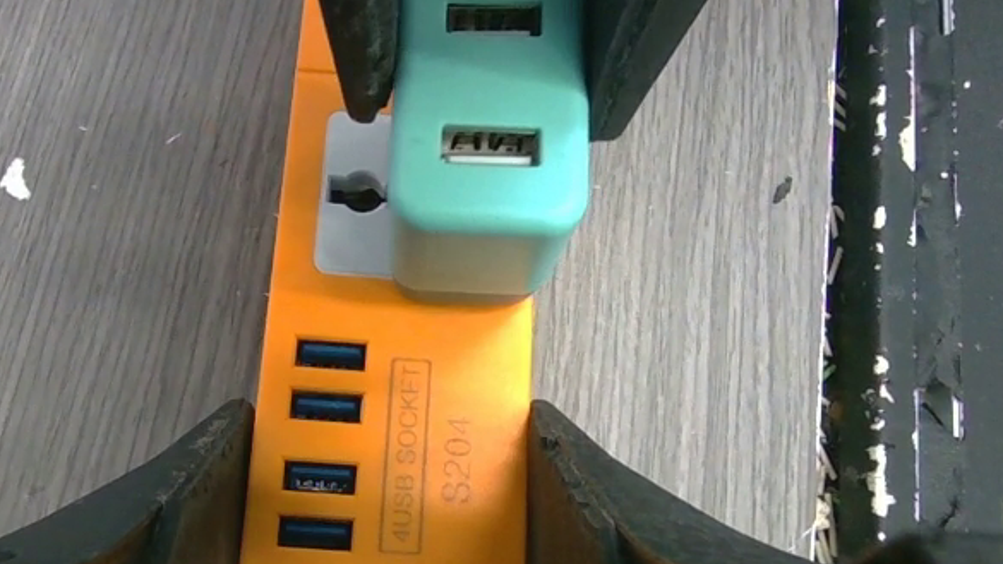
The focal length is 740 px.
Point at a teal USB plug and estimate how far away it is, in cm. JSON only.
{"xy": [487, 124], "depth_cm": 9.4}
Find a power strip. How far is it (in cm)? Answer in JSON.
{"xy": [386, 475], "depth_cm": 12.6}
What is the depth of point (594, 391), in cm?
16.4
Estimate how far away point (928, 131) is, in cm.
18.4
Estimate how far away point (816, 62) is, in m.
0.187
